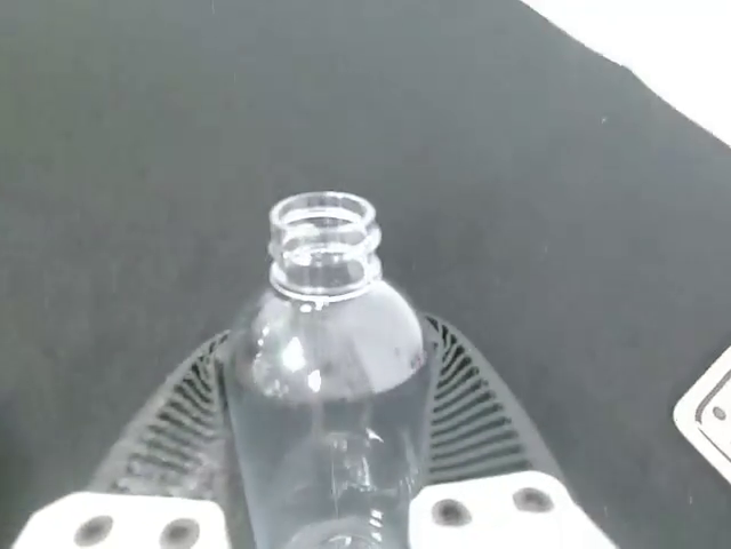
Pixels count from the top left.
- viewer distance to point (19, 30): 258 mm
